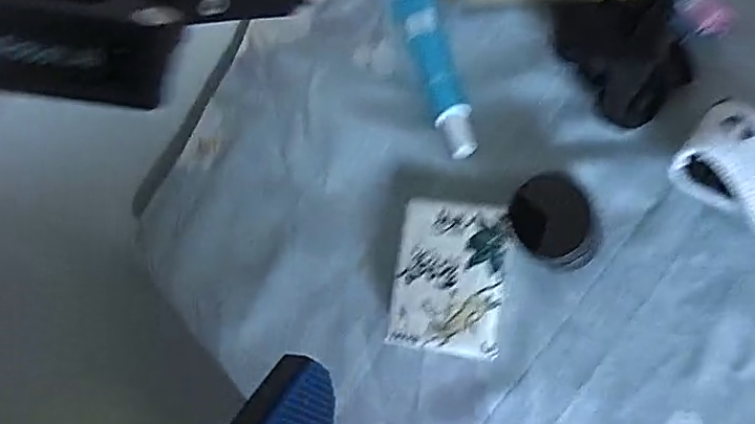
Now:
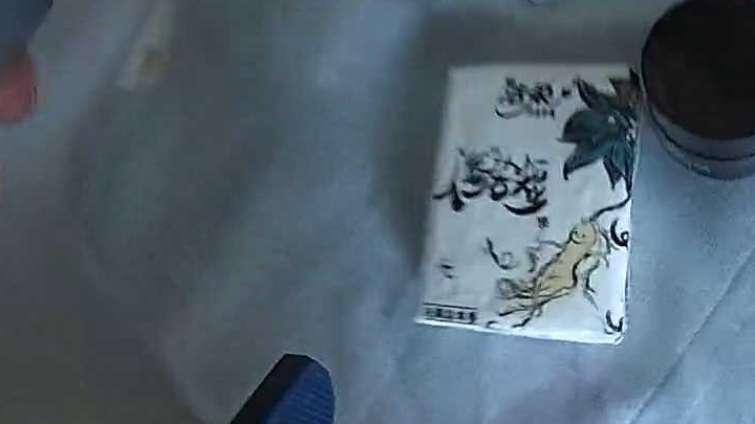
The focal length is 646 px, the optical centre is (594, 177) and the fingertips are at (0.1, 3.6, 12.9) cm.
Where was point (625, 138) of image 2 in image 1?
[500, 250]
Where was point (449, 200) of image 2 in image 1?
[405, 276]
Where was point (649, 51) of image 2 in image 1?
[515, 204]
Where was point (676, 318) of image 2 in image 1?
[526, 347]
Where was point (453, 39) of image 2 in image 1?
[410, 179]
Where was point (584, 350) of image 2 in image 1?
[477, 360]
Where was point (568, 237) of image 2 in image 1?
[466, 301]
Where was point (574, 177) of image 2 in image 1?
[472, 269]
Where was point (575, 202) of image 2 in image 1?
[471, 283]
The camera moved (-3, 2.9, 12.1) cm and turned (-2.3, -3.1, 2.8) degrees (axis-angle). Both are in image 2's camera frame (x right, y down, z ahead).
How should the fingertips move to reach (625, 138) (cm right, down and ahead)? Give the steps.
In image 1: (500, 250)
Lens distortion: small
Without the rotation = (500, 250) rotated by (2.3, 3.1, -2.8) degrees = (539, 227)
Shift in y = 227 - 138 = 89 px
Pixels from centre = 227 - 177 = 50 px
Depth = (focal length * move down - pixels from centre * move ahead) / shift = (646 * 2.9 - 50 * 12.1) / 89 = (1873.4 - 605) / 89 = 1268.4 / 89 = 14.3 cm
Right of the camera = (x - centre x) * depth / focal length = (625 - 594) * 14.3 / 646 = 0.7 cm
Down from the camera = (y - centre y) * depth / focal length = (138 - 177) * 14.3 / 646 = -0.9 cm
Offset = (right, down, depth) - fingertips = (0.7, -0.9, 14.3) - (0.1, 3.6, 12.9) = (0.6, -4.5, 1.4) cm
Would the fingertips close on that exact spot? no
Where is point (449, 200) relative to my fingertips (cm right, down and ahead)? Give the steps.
In image 1: (405, 276)
Lens distortion: too large to triangulate
Depth by eye: about 14.7 cm
Right of the camera = (x - centre x) * depth / focal length = (449 - 594) * 14.7 / 646 = -3.3 cm
Down from the camera = (y - centre y) * depth / focal length = (200 - 177) * 14.7 / 646 = 0.5 cm
Offset = (right, down, depth) - fingertips = (-3.3, 0.5, 14.7) - (0.1, 3.6, 12.9) = (-3.4, -3.1, 1.8) cm
Would the fingertips close on that exact spot? no
